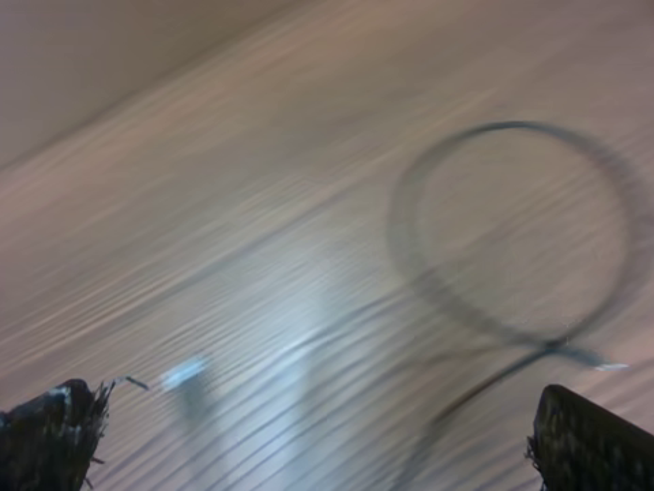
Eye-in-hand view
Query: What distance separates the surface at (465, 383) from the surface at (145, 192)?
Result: around 28.2 cm
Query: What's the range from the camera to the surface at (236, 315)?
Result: around 32.5 cm
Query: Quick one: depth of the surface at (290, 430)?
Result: around 30.4 cm
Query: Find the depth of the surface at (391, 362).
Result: around 31.1 cm
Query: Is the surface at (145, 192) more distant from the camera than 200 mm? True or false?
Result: true
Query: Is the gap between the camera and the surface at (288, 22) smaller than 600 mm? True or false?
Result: true
